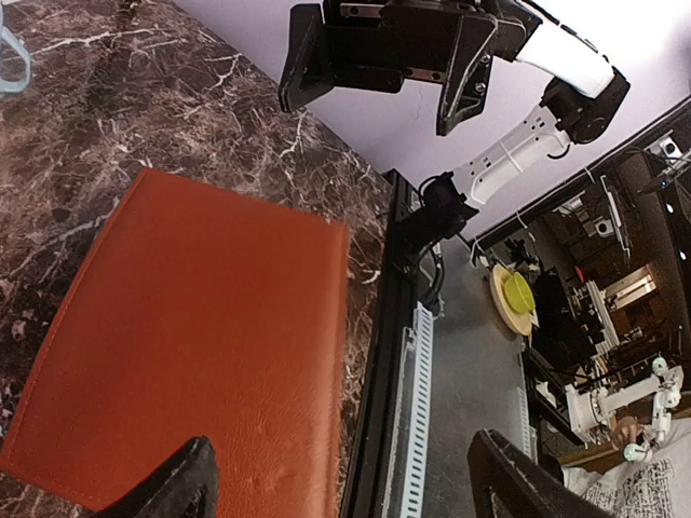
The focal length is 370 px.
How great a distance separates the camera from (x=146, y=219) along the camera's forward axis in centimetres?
23.1

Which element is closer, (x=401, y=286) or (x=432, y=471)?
(x=432, y=471)

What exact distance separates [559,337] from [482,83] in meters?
3.777

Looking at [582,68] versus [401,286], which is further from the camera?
[401,286]

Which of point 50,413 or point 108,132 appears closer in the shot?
point 50,413

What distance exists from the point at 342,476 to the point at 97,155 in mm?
414

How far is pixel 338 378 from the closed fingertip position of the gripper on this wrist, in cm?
13.1

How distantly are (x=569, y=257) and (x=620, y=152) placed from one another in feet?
14.502

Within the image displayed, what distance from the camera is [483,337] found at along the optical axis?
71.4 cm

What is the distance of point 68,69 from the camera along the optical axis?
1.071ft

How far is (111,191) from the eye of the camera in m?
0.314

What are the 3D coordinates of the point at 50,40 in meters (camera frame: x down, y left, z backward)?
(-0.284, 0.370, -0.318)

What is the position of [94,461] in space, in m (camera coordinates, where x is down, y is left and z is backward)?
(0.103, 0.124, -0.142)

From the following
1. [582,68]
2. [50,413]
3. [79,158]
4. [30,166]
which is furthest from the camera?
[582,68]

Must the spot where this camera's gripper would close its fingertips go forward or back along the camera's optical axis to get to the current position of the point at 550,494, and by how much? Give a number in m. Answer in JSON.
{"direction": "back", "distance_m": 0.037}

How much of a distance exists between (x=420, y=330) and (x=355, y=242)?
170 mm

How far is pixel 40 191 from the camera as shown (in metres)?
0.257

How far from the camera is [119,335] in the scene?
7.26 inches

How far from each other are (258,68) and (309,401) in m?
0.633

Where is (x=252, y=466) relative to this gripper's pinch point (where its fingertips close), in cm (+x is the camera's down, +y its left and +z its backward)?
(5.8, 4.8, -8.4)

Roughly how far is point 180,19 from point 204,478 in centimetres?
71.9

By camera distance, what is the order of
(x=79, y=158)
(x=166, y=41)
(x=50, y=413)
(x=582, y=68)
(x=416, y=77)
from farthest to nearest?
(x=166, y=41) > (x=582, y=68) > (x=79, y=158) > (x=416, y=77) > (x=50, y=413)

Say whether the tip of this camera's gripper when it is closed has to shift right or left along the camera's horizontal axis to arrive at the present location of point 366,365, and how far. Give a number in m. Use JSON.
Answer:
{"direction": "right", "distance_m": 0.035}

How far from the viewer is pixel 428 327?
579mm

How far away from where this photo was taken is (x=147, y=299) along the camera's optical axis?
20.3cm

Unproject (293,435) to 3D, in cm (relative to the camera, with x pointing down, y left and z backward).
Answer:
(9.8, 2.4, -19.2)

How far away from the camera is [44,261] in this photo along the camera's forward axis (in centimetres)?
23.8
